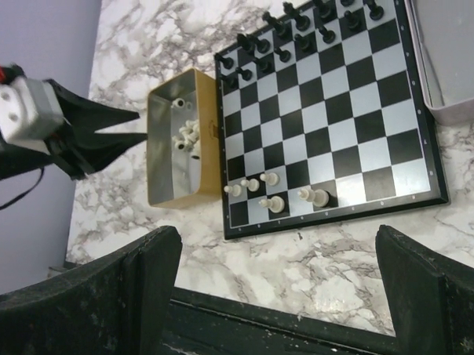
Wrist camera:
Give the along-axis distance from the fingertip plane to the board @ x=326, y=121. 23.0 centimeters
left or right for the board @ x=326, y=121 right
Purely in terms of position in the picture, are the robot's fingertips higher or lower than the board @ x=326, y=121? lower
